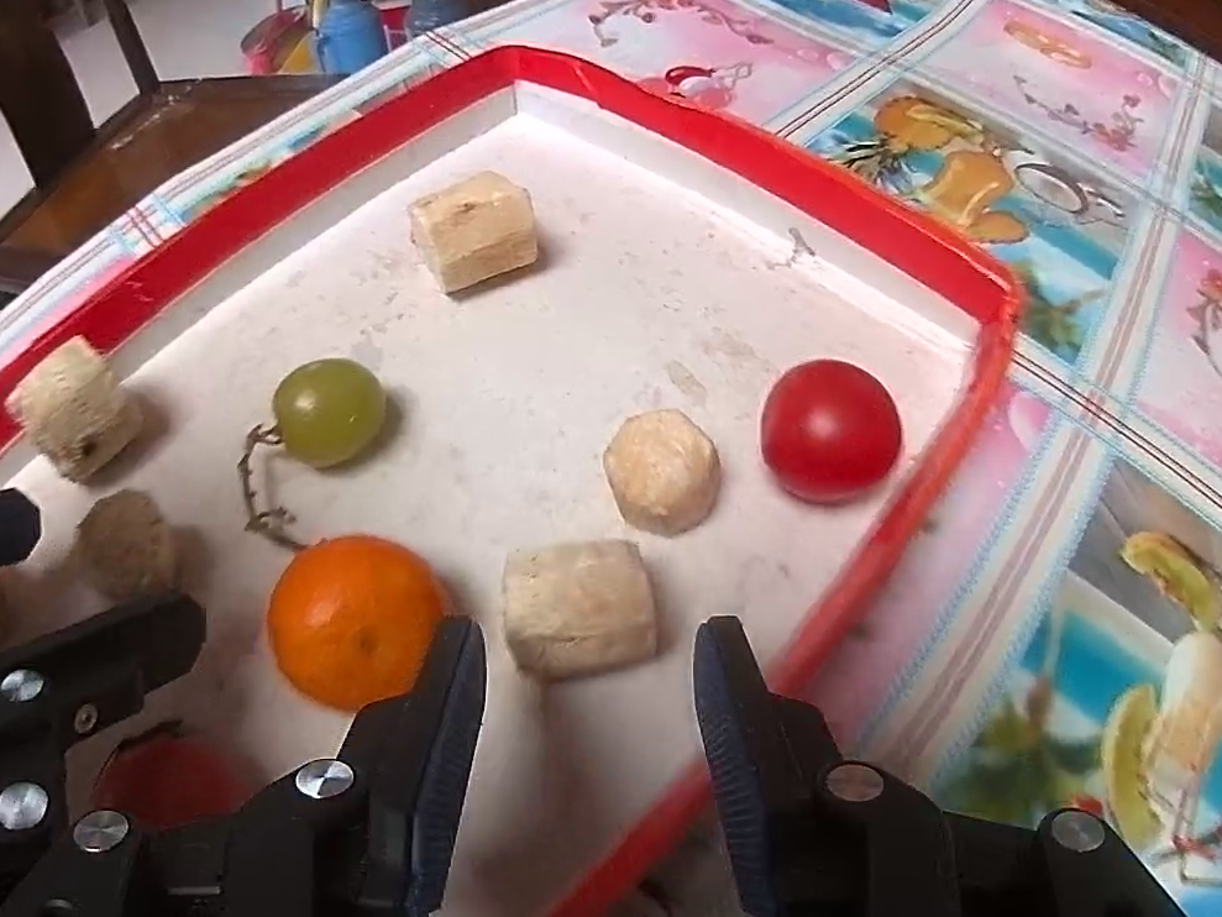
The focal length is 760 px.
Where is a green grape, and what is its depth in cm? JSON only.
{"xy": [329, 409], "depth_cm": 16.7}
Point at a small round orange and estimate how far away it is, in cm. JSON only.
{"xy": [356, 609], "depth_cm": 12.8}
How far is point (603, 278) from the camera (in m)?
0.215
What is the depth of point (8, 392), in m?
0.174
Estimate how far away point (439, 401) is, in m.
0.191
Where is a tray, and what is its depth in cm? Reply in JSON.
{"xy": [707, 258], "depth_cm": 21.9}
